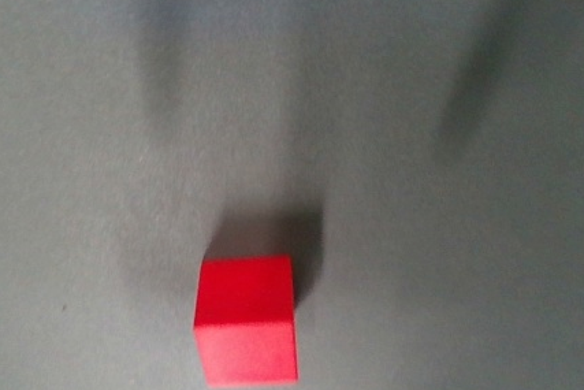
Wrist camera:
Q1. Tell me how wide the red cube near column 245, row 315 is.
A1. approximately 35 mm

